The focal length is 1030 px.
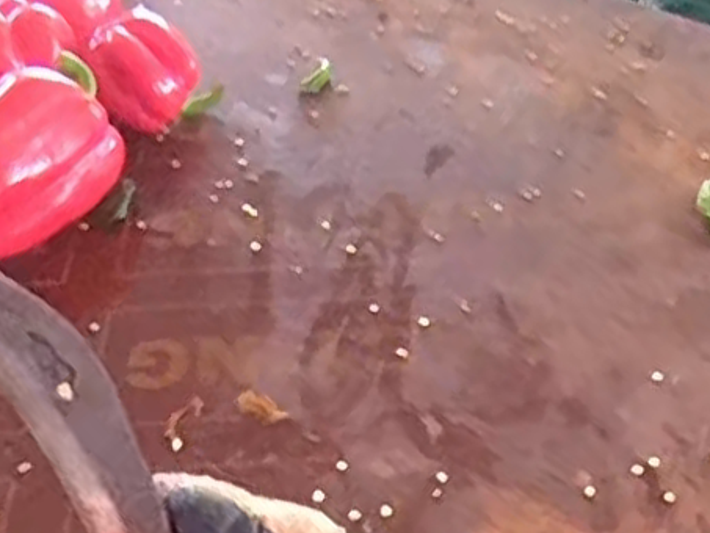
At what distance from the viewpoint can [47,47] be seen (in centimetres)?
59.6

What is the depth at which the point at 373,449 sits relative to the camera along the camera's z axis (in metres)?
0.451

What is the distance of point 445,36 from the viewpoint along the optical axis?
2.312ft

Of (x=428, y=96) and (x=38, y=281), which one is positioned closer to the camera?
(x=38, y=281)

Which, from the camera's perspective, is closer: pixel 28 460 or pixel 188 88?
pixel 28 460

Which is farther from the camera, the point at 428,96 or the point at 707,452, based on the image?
the point at 428,96

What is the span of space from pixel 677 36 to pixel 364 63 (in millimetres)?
215

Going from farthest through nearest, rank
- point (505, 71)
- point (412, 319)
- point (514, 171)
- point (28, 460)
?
point (505, 71), point (514, 171), point (412, 319), point (28, 460)

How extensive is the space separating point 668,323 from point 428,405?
0.420 ft

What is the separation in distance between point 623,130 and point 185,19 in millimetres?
312

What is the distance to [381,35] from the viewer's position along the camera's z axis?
2.342 feet

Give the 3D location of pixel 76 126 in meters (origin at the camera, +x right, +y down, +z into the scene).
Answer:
(-0.145, -0.073, 0.539)

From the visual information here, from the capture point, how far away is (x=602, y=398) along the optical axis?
462 millimetres

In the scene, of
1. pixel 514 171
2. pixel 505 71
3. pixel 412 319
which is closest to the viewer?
pixel 412 319

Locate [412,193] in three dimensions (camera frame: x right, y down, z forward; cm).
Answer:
(3.3, -4.1, 57.9)

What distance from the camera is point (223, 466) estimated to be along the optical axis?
1.469ft

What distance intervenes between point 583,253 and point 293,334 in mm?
160

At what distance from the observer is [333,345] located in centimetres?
50.0

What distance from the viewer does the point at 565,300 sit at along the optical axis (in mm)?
514

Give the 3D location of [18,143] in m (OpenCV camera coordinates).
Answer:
(-0.169, -0.062, 0.521)

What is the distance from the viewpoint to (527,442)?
45.1 cm

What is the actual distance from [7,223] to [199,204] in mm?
107

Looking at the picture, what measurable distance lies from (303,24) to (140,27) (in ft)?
0.472
